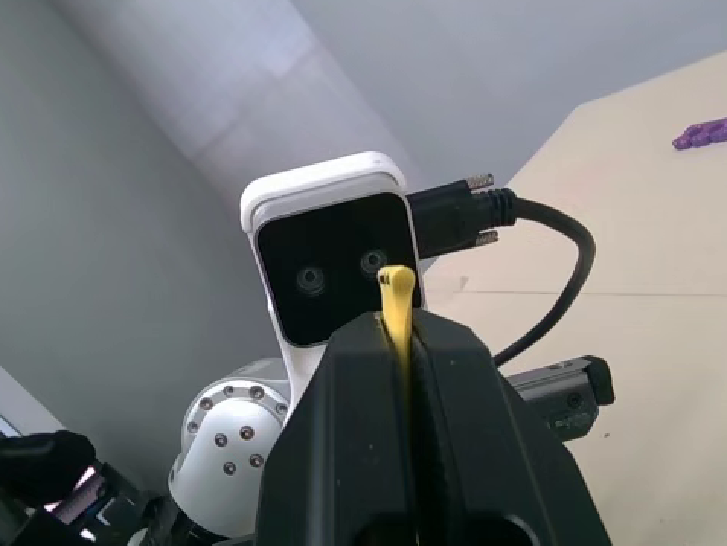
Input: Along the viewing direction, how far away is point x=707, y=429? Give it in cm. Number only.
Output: 32.1
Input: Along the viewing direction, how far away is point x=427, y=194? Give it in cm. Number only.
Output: 18.2
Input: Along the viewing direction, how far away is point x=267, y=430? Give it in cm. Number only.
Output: 23.5
